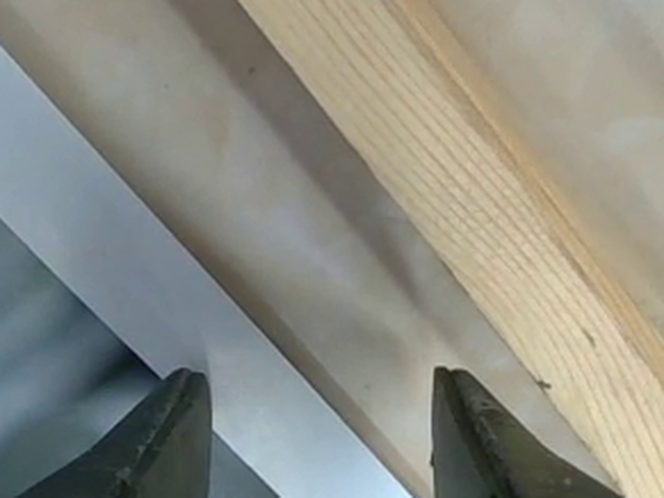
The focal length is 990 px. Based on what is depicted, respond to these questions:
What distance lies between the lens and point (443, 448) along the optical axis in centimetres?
13.3

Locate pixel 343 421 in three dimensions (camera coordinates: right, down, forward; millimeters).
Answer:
(2, 28, 161)

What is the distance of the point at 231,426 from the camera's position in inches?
6.23

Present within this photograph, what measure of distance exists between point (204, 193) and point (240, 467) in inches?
1.85

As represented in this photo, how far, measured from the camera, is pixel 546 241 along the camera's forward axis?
0.138 meters

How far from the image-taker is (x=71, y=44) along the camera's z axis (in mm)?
134

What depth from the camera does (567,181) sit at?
152 mm

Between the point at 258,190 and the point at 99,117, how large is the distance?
2.5cm

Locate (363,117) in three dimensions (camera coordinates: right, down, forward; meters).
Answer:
(0.004, -0.017, 0.131)

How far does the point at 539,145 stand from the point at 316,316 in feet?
0.141

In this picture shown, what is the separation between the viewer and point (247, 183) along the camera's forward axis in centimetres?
14.5

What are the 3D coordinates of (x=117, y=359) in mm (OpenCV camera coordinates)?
(-33, 17, 150)

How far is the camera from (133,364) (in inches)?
5.92

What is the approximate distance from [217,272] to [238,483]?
0.122 ft

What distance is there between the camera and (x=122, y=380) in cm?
15.1

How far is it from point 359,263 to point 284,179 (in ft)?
0.060

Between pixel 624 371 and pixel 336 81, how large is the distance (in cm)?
6.1

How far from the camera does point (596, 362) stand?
144 mm
